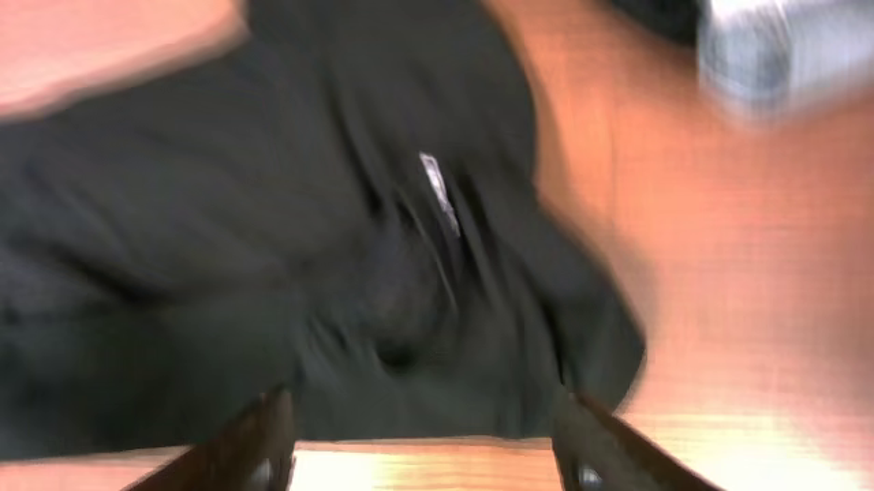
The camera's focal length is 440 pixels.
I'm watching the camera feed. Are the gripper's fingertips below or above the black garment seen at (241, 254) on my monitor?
Below
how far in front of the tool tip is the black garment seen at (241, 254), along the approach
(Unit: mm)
Around 228 mm
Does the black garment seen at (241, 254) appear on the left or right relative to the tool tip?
Left
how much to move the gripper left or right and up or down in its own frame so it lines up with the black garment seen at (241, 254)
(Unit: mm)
147 mm left; 75 mm down
